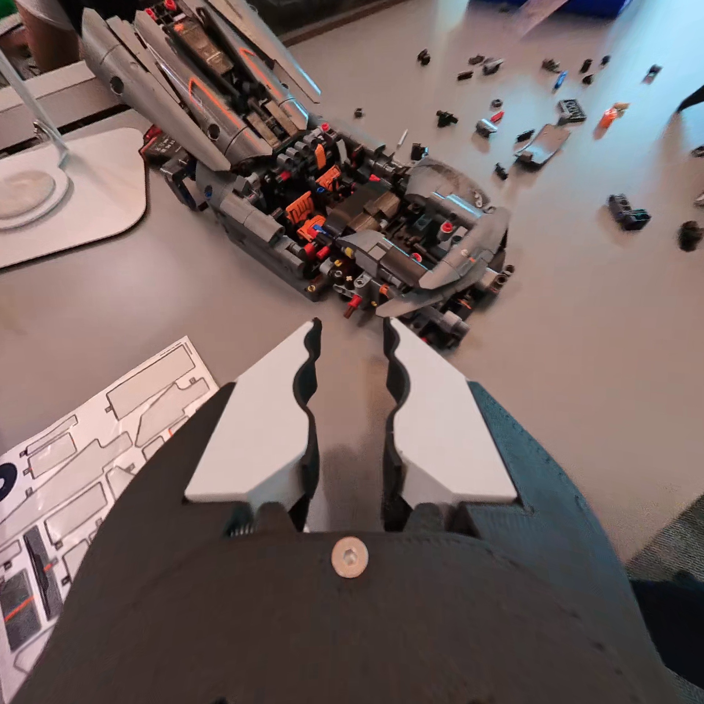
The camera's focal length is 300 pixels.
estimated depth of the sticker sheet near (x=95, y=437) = 18.4 centimeters
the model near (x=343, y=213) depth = 19.1 centimeters
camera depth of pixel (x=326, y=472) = 16.5 centimeters
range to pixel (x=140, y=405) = 19.0 centimeters
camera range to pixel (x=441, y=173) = 19.2 centimeters
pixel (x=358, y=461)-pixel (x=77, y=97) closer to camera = Pixel (x=358, y=461)
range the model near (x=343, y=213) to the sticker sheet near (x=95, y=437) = 21.0 centimeters
